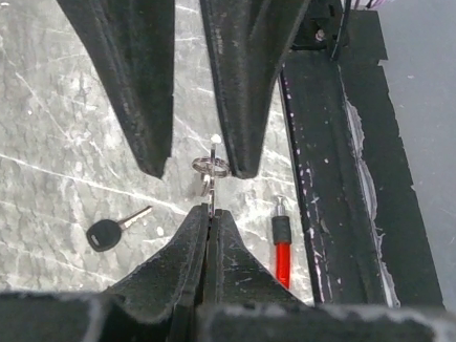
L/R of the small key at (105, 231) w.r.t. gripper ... left
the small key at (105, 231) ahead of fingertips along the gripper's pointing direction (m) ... 0.129
